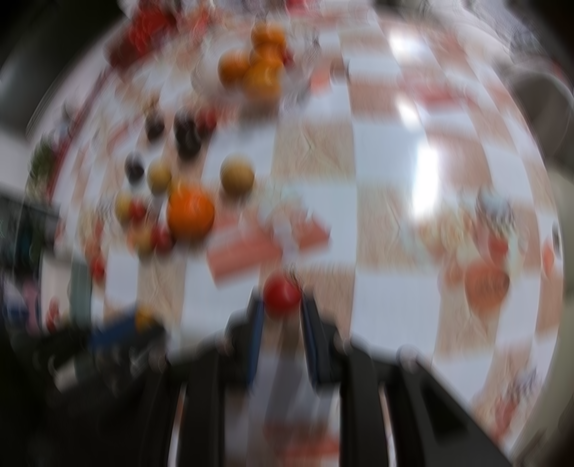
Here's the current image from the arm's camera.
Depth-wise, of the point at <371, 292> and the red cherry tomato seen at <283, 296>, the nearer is the red cherry tomato seen at <283, 296>.
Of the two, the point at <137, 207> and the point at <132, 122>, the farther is the point at <132, 122>.
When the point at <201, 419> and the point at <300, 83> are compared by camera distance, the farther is the point at <300, 83>.
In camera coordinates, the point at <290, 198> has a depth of 16.1 centimeters.
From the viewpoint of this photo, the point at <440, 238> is 12.9 centimeters away.
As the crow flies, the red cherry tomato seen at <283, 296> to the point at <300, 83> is 16.6 centimeters.
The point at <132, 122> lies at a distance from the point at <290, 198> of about 30.0 centimeters.
